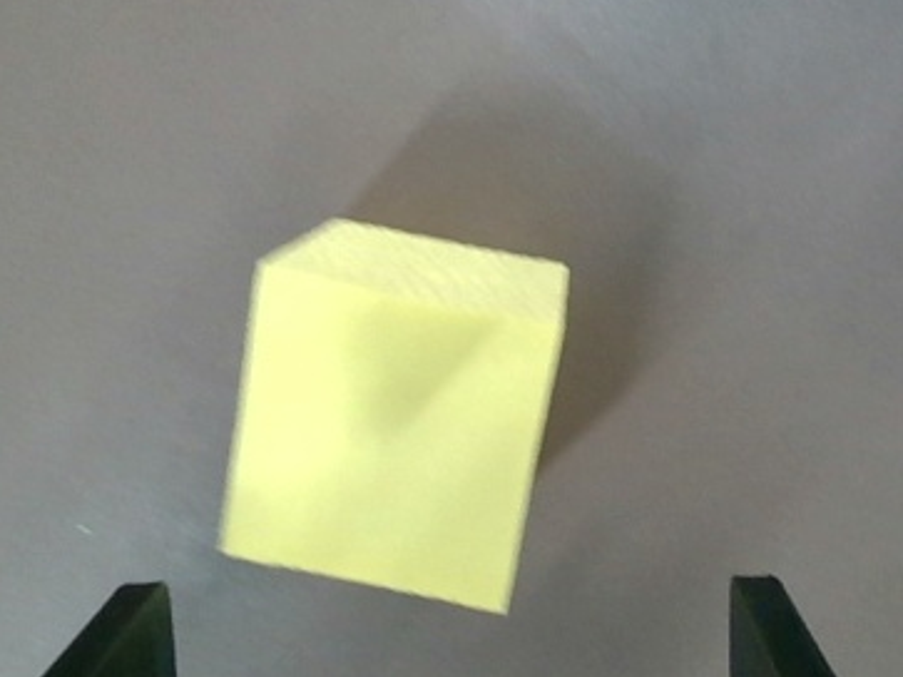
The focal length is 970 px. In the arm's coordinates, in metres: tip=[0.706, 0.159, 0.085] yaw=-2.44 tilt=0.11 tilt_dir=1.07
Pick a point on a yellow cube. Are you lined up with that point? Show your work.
Yellow cube: at (391, 414)
Going straight down, the gripper lands at: (477, 520)
Offset right in the picture ≈ -0.017 m
Offset up in the picture ≈ 0.022 m
Picture right, in the arm's axes = (cos(yaw), sin(yaw)) = (cos(-2.44), sin(-2.44)) = (-0.764, -0.645)
Picture up, in the arm's axes = (-sin(yaw), cos(yaw)) = (0.645, -0.764)
Move = offset right * picture right + offset up * picture up = -0.017 * (-0.764, -0.645) + 0.022 * (0.645, -0.764) = (0.027, -0.006) m
Goal = tip + move = (0.706, 0.159) + (0.027, -0.006) = (0.733, 0.153) m
Length of the move = sqrt(0.027^2 + (-0.006)^2) = 0.028 m
Lined up (within 0.02 m)? 0.028 >= 0.02, so no
